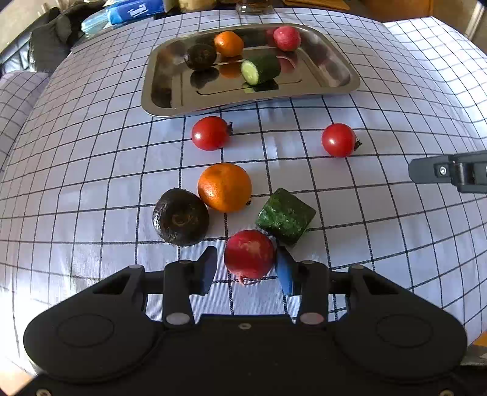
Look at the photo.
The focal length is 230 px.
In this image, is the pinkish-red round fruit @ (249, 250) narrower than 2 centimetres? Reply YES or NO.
NO
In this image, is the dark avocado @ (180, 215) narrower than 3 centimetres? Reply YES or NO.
NO
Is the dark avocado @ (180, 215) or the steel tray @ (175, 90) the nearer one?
It looks like the dark avocado is nearer.
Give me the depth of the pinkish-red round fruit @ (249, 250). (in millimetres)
Depth: 141 millimetres.
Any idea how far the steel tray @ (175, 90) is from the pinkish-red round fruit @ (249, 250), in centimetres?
23 centimetres
